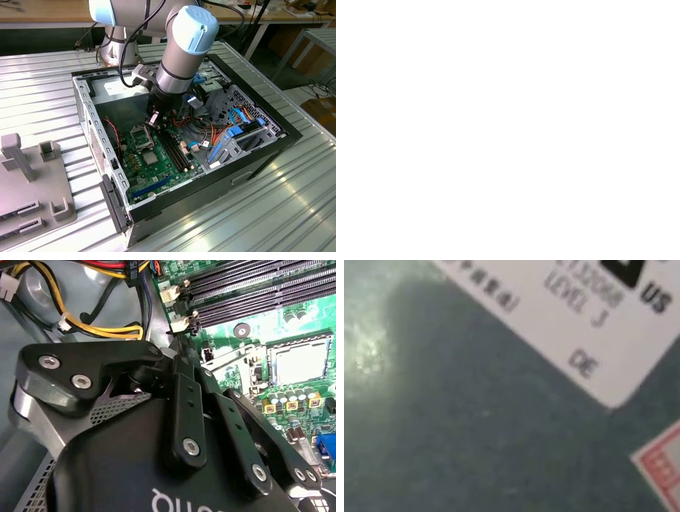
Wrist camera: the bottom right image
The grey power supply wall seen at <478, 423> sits thirty-four millimetres from the camera.
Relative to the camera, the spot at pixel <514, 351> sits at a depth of thirty-four millimetres.
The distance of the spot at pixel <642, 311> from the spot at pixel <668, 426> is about eight millimetres.
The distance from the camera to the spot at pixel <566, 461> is thirty-four millimetres.
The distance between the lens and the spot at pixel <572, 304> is thirty-five millimetres.
